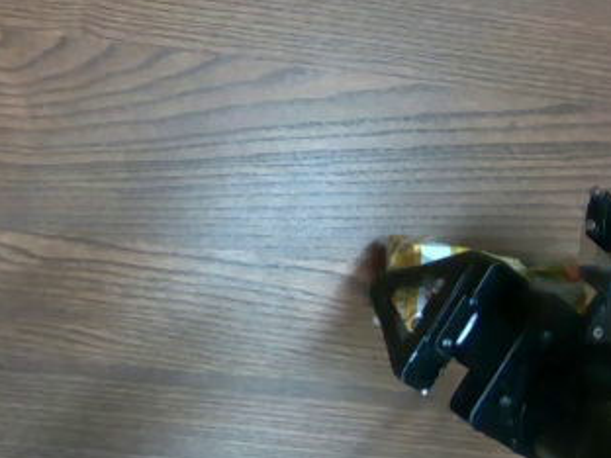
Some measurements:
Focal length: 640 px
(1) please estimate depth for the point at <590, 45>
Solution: 43.9 cm.
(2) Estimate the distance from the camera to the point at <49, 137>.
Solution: 36.3 cm.
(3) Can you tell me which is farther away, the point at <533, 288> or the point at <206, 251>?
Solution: The point at <206, 251>.
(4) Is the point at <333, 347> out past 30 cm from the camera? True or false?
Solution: True.
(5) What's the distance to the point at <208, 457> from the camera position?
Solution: 37.2 cm.
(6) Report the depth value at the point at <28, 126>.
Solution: 36.1 cm.
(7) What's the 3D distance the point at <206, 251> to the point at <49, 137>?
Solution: 11.5 cm.
